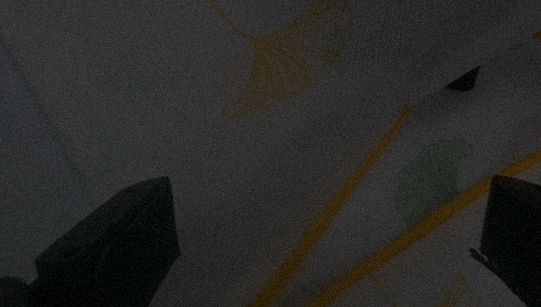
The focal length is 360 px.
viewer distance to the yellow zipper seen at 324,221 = 0.15 m
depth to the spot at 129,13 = 0.16 m
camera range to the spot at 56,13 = 0.15 m
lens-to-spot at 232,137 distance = 0.15 m
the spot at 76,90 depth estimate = 0.15 m
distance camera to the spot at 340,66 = 0.17 m
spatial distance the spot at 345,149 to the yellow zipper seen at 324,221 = 0.03 m
